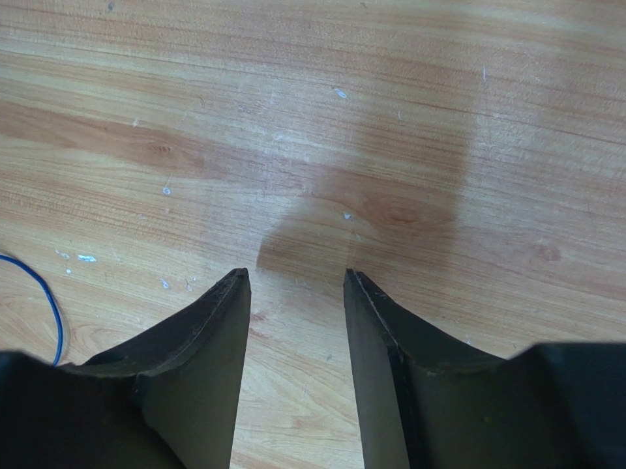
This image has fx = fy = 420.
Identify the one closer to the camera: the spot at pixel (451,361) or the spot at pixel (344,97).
The spot at pixel (451,361)
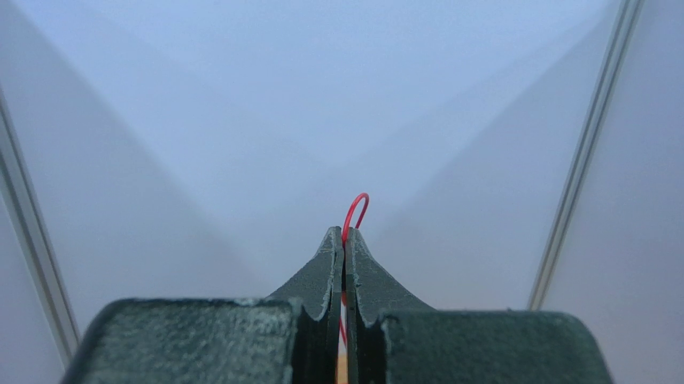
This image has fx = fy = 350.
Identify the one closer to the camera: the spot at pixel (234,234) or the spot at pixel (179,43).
The spot at pixel (179,43)
